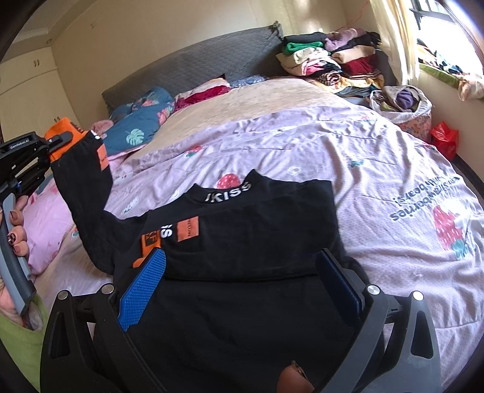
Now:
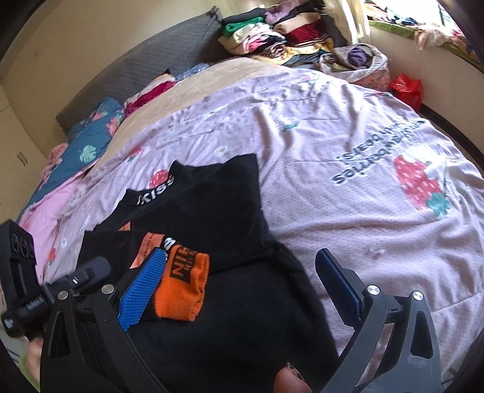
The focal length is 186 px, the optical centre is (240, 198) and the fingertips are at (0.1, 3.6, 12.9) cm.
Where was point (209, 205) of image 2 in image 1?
[291, 218]
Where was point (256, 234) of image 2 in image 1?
[335, 250]
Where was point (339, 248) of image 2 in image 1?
[393, 269]
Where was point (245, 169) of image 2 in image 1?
[325, 193]
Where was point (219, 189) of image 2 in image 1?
[301, 206]
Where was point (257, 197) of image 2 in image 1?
[335, 220]
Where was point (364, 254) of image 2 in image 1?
[408, 276]
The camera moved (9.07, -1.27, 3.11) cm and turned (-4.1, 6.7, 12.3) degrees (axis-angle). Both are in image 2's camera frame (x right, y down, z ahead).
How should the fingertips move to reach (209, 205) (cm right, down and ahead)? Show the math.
In image 1: (291, 218)
Lens distortion: small
Corrected for the turn = (291, 218) rotated by (4.1, -6.7, -12.3) degrees = (270, 196)
Shift in x = 270 − 209 = 61 px
Pixels from centre = 270 − 240 = 30 px
Depth = (focal length × move right − pixels from centre × move ahead) / shift = (186 × 9.07 − 30 × 3.11) / 61 = (1687.02 − 93.3) / 61 = 1593.72 / 61 = 26.1 cm
Right of the camera = (x − centre x) × depth / focal length = (209 − 240) × 26.1 / 186 = -4.4 cm
Down from the camera = (y − centre y) × depth / focal length = (205 − 198) × 26.1 / 186 = 1.0 cm
Offset = (right, down, depth) − fingertips = (-4.4, 1.0, 26.1) − (0.1, 3.6, 12.9) = (-4.5, -2.6, 13.2) cm
Between the fingers? no
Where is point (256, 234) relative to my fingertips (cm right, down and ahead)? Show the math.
In image 1: (335, 250)
Lens distortion: too large to triangulate
Estimated depth ≈ 19.7 cm
Right of the camera = (x − centre x) × depth / focal length = (256 − 240) × 19.7 / 186 = 1.7 cm
Down from the camera = (y − centre y) × depth / focal length = (234 − 198) × 19.7 / 186 = 3.8 cm
Offset = (right, down, depth) − fingertips = (1.7, 3.8, 19.7) − (0.1, 3.6, 12.9) = (1.6, 0.2, 6.8) cm
Between the fingers? no
